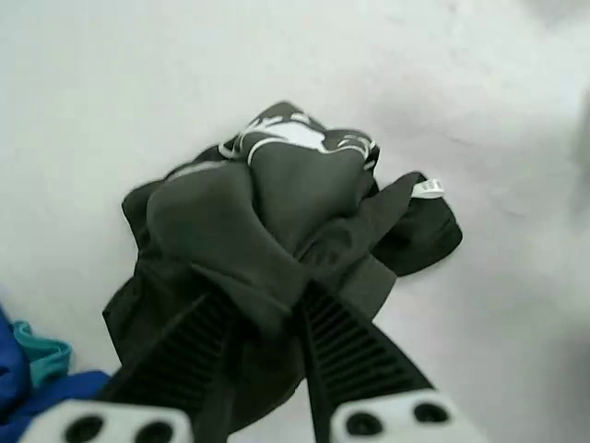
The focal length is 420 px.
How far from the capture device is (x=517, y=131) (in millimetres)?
259

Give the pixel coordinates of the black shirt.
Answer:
(277,194)

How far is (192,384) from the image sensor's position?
8.6cm

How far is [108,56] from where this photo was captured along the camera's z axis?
30.8cm

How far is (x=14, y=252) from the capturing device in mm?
305

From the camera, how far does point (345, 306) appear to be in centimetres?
10.8

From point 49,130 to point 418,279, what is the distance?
11.20 inches

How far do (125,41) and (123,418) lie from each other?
0.304m

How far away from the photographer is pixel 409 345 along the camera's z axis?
0.261 metres

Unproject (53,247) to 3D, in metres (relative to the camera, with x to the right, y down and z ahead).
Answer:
(-0.173, 0.019, 0.300)

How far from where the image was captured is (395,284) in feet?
0.871

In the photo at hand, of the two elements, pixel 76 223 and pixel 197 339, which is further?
pixel 76 223

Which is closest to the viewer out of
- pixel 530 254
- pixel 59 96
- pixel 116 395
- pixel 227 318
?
pixel 116 395

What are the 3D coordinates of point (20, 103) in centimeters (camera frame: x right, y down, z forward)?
(-20.8, -9.0, 31.7)

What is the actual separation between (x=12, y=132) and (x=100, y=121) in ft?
0.243

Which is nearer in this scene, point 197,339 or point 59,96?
point 197,339

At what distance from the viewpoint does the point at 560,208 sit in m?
0.252

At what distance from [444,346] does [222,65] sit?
237 millimetres
